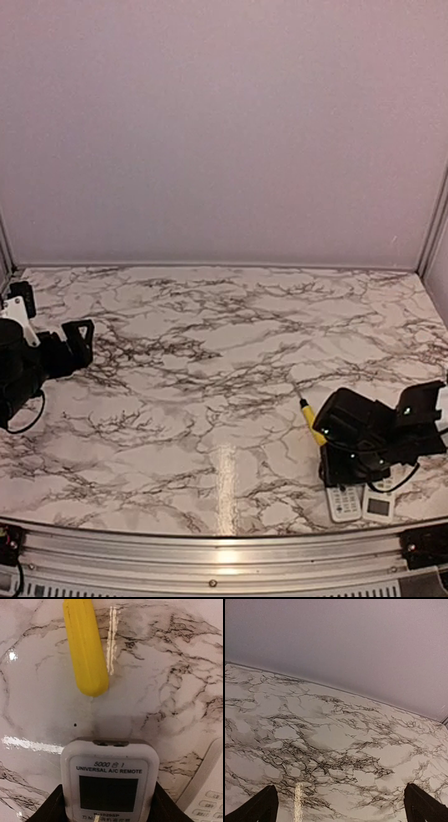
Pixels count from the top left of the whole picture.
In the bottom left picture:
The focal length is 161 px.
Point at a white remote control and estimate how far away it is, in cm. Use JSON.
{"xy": [110, 782], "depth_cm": 7.1}
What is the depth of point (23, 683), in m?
0.097
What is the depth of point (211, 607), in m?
0.079
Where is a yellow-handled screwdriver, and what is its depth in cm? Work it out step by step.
Pixel: (83, 645)
Edge pixels: (69, 650), (101, 643)
Apparent size = sqrt((101 - 69)^2 + (650 - 643)^2) = 33 px
Actual size: about 1.6 cm
Distance from the camera = focal length * actual size / apparent size = 161 * 1.6 / 33 = 7.8 cm
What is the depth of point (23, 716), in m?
0.100
